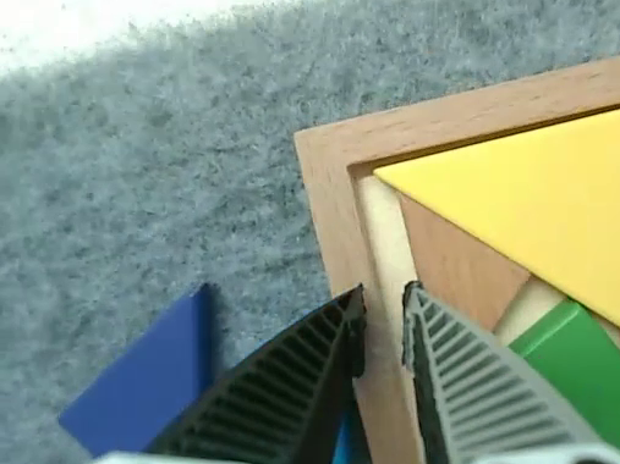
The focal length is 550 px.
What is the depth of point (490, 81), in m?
0.126
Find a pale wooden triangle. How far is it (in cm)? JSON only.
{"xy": [462, 271], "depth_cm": 12.2}
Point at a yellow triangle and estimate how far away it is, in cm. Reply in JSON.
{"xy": [604, 203], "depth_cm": 11.8}
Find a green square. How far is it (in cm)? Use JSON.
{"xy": [566, 344], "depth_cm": 12.2}
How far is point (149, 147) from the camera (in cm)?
13.1
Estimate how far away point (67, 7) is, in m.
0.128
